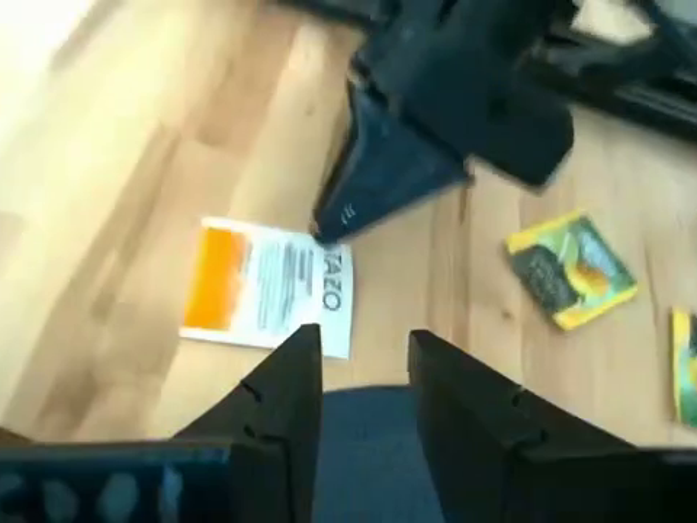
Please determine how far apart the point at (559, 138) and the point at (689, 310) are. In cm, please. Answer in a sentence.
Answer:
In the real scene, the point at (559, 138) and the point at (689, 310) are separated by 23.5 cm, point to point.
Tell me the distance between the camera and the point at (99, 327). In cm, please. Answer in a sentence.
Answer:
The point at (99, 327) has a depth from the camera of 20.9 cm.
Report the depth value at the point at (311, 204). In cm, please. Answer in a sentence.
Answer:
In this image, the depth of the point at (311, 204) is roughly 27.1 cm.
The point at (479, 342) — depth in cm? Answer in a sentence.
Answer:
The point at (479, 342) appears at a camera distance of 25.8 cm.
